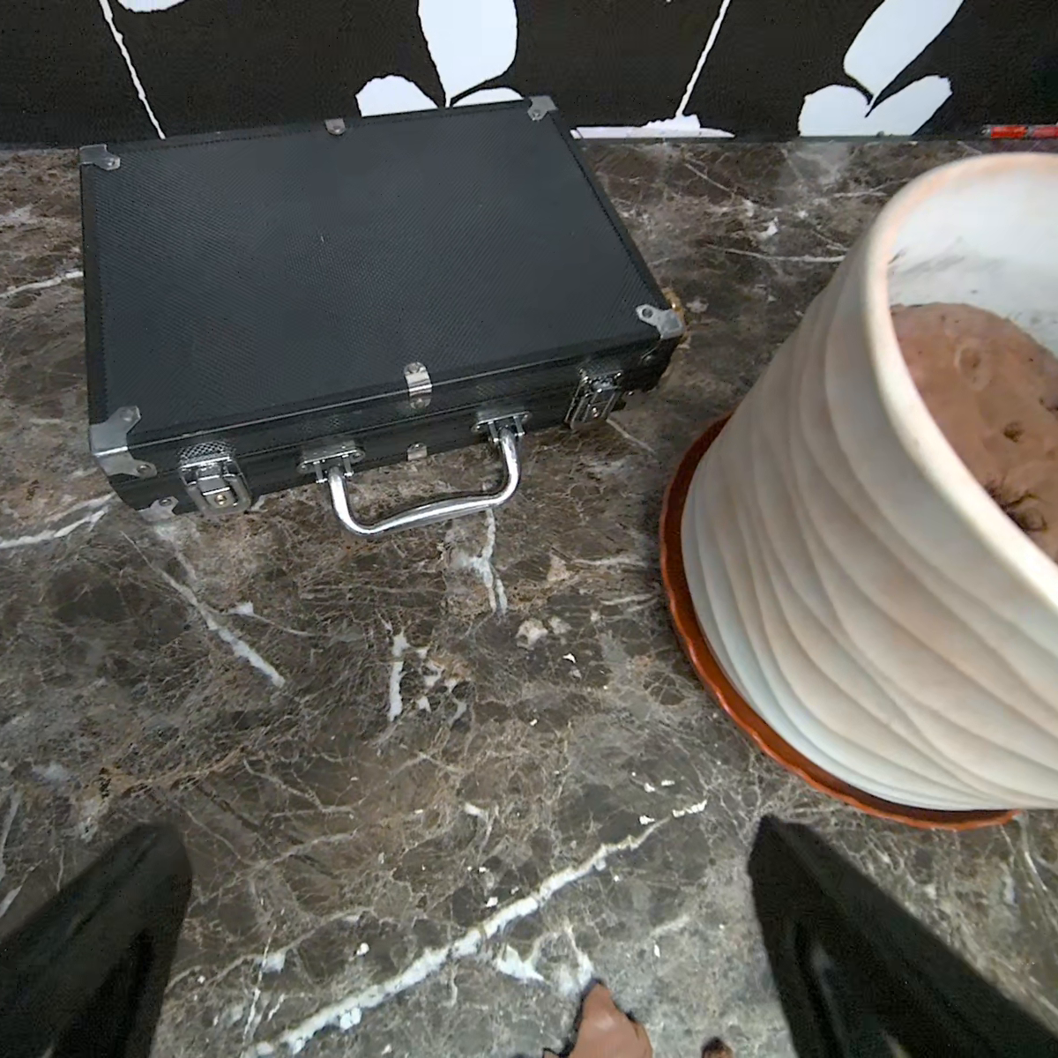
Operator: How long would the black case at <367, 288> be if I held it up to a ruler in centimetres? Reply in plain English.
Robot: Best guess, 29.1 cm.
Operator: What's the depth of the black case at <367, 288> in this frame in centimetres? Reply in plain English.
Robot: Maybe 31.1 cm.
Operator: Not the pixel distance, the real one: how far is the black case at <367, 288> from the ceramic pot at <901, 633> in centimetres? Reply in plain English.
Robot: Approximately 26.7 cm.
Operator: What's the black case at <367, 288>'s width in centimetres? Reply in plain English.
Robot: I'd say 20.6 cm.
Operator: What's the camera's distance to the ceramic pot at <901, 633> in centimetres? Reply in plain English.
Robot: Estimated at 16.7 cm.
